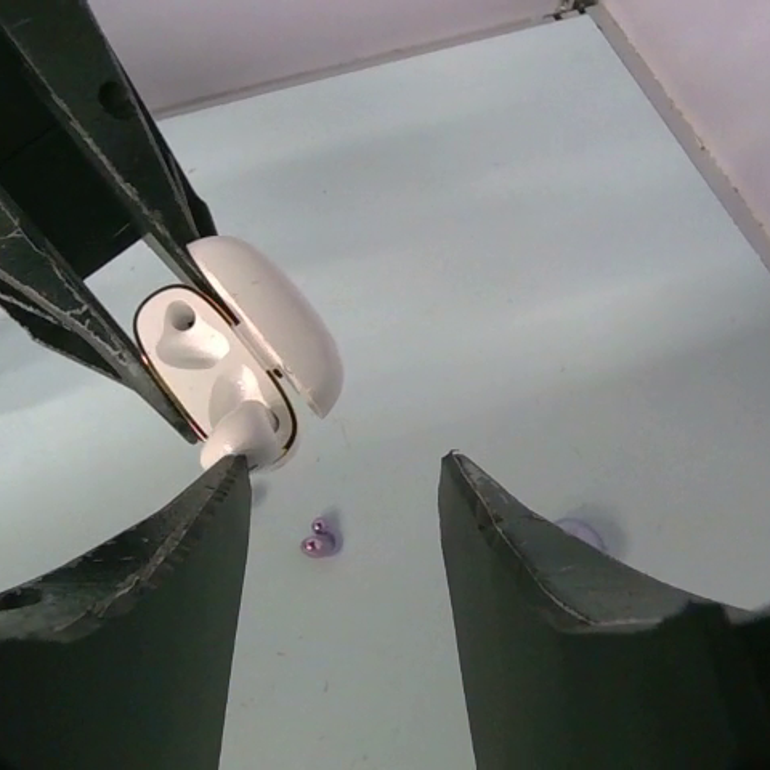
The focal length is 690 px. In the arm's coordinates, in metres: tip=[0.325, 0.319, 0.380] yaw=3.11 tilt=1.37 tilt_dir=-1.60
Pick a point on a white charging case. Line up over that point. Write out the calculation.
White charging case: pixel (225, 364)
Going straight down, the gripper lands at: (349, 658)
Gap right in the picture ≈ -0.030 m
Gap up in the picture ≈ 0.029 m
Picture right, in the arm's axes = (cos(yaw), sin(yaw)) = (cos(3.11), sin(3.11)) = (-1.000, 0.032)
Picture up, in the arm's axes = (-sin(yaw), cos(yaw)) = (-0.032, -1.000)
Move = gap right · picture right + gap up · picture up = -0.030 · (-1.000, 0.032) + 0.029 · (-0.032, -1.000) = (0.029, -0.030) m
Target = tip + move = (0.325, 0.319) + (0.029, -0.030) = (0.354, 0.289) m
Distance to move = √(0.029² + (-0.030)²) = 0.042 m
Already lined up (within 0.02 m)? 0.042 ≥ 0.02, so no
